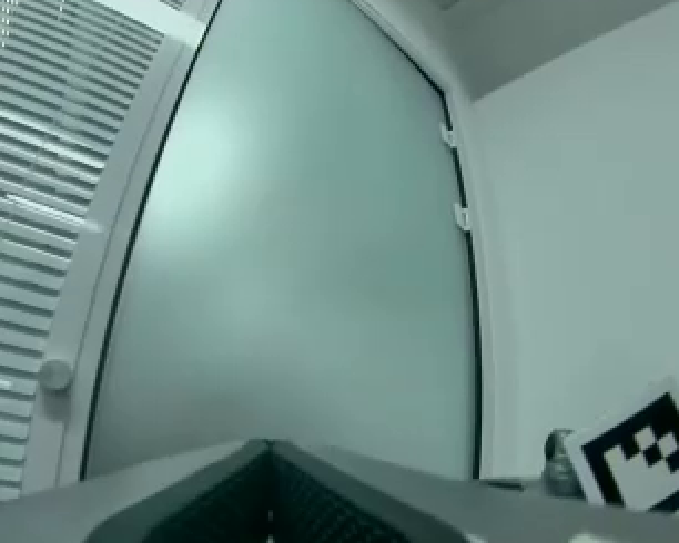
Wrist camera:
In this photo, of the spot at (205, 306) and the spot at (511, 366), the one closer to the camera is the spot at (205, 306).
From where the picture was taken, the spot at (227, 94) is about 48 cm away.
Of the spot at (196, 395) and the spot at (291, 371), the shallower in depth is the spot at (196, 395).
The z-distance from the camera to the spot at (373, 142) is 73 cm.
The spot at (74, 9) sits 31 cm from the camera.
